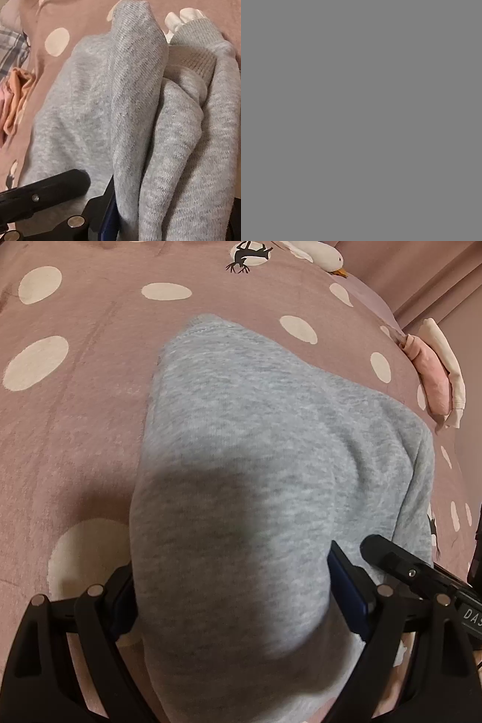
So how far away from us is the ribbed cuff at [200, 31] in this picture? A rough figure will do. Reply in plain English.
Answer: The depth is 0.14 m.
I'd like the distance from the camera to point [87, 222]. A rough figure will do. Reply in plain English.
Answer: Roughly 0.08 m from the viewpoint.
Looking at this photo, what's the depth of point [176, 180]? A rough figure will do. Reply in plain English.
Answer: It's about 0.07 m away.
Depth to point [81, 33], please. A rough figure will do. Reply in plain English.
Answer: Point [81, 33] sits about 0.45 m away.
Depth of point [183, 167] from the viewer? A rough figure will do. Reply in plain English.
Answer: It's 0.08 m away.
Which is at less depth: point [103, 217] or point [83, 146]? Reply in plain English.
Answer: The nearer one is point [103, 217].
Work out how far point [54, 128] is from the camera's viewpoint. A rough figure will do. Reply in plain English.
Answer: About 0.16 m from the camera.
